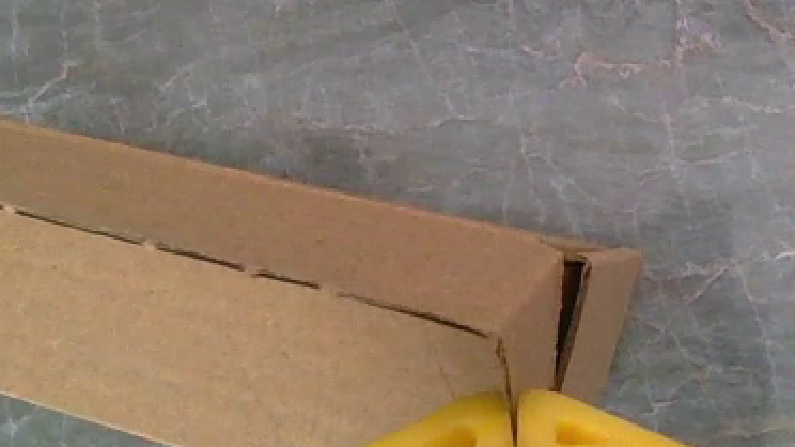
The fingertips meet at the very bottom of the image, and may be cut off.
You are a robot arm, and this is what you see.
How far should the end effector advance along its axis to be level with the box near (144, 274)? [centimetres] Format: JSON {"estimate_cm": 2.4}
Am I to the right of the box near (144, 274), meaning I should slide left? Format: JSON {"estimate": true}
